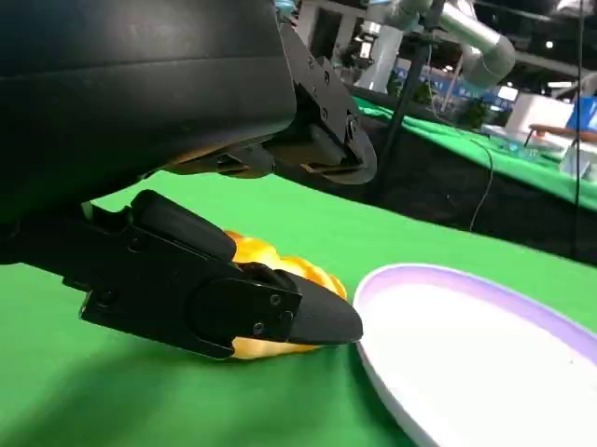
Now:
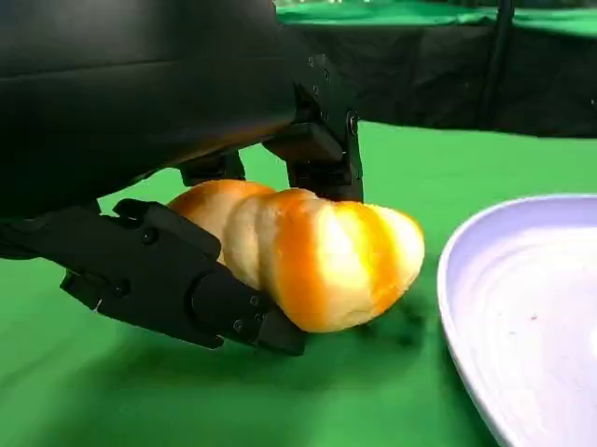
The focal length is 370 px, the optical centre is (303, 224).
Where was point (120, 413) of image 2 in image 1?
[114, 390]
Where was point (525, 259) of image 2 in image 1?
[402, 304]
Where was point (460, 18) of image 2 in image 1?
[365, 109]
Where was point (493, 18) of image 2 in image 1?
[389, 117]
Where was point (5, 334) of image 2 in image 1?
out of view
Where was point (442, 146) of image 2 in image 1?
[345, 213]
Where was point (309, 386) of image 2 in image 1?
[262, 377]
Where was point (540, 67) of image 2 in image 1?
[416, 163]
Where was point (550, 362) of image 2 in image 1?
[414, 369]
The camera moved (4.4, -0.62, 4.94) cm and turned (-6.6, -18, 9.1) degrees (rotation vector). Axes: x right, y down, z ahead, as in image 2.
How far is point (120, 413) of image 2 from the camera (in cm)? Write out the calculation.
Same point in image 1: (114, 390)
Lens distortion: small
Corrected for the turn = (114, 390) rotated by (6.6, 18, -9.1) degrees = (269, 344)
Disparity in x = 269 - 120 = 149 px
Pixels from centre = 269 - 303 = -34 px
Depth = (focal length × move right - pixels from centre × move ahead) / disparity = (370 × 4.4 - (-34) × 4.94) / 149 = (1628 - (-167.96)) / 149 = 1795.96 / 149 = 12.1 cm
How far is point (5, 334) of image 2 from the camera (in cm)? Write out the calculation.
Same point in image 1: out of view, so can't triangulate
Depth by eye ≈ 15.2 cm
